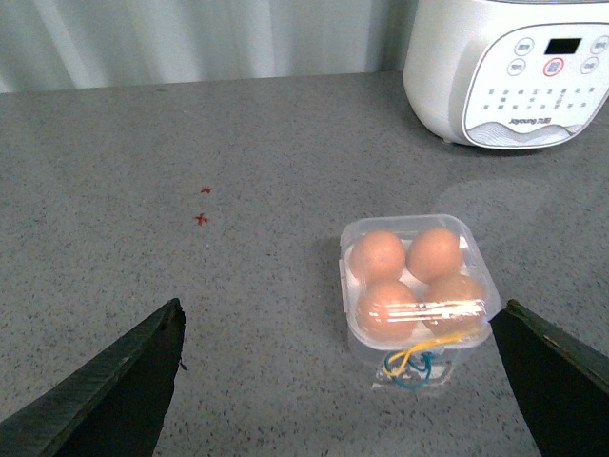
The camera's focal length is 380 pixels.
Straight-line distance, gripper fingertips to the box @ (444, 327)? Tell me briefly.
=> Close to 17 cm.
